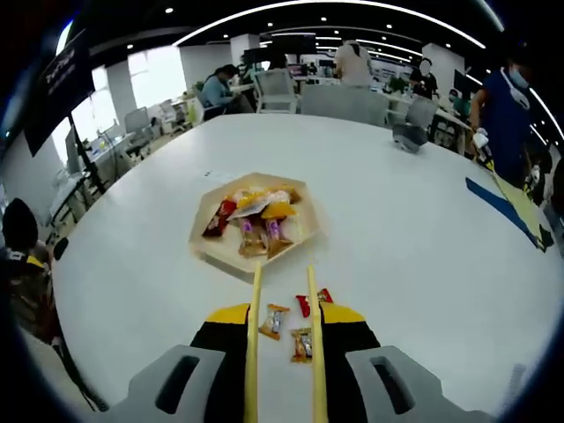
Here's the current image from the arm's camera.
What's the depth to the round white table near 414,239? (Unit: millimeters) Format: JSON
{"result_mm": 267}

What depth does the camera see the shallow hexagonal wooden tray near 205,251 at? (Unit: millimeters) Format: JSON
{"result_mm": 241}

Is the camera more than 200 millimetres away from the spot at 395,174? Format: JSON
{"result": true}

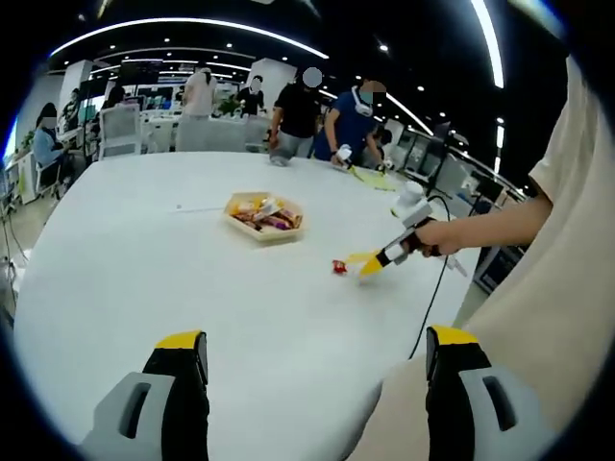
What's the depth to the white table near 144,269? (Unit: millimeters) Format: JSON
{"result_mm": 262}

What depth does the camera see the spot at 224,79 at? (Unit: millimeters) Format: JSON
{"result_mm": 4376}

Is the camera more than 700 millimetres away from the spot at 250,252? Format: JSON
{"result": false}

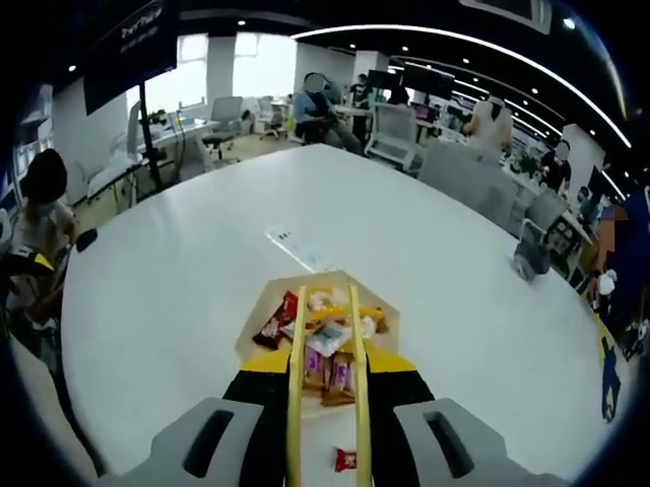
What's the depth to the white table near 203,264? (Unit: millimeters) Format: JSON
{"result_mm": 349}

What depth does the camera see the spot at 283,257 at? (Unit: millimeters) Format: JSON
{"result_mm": 387}

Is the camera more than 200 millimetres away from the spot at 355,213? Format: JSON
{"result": true}

